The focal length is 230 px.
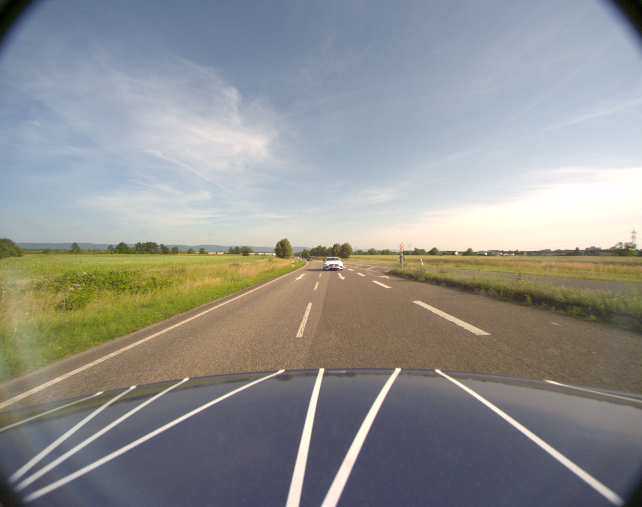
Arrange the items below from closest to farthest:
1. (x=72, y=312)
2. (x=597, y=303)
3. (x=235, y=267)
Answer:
1. (x=597, y=303)
2. (x=72, y=312)
3. (x=235, y=267)

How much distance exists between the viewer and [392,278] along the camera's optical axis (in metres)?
15.4

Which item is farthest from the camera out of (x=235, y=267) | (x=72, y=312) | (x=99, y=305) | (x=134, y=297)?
(x=235, y=267)

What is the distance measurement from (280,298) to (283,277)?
329 inches

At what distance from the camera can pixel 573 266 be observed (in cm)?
2493

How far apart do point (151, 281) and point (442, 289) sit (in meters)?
15.3

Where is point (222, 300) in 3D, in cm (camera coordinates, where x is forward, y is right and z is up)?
(892, -395, -174)

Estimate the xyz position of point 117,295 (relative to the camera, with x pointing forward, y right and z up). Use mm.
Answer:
(9994, -9068, -1761)

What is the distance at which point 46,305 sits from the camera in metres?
7.64

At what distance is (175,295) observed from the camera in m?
9.90

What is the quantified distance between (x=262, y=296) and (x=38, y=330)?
6014 millimetres

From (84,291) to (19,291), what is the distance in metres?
1.61

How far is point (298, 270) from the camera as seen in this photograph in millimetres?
26289

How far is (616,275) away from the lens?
64.6ft

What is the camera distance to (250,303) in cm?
822

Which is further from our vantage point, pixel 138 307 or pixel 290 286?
pixel 290 286

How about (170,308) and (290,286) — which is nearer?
(170,308)

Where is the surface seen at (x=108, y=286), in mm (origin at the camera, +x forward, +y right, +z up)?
(10286, -9762, -1375)

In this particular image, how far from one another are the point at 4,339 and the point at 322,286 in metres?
10.1

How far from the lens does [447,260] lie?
43074 millimetres

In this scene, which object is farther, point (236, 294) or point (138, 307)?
point (236, 294)

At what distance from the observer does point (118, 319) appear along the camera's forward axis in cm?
610

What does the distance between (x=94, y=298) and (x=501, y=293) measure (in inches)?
554
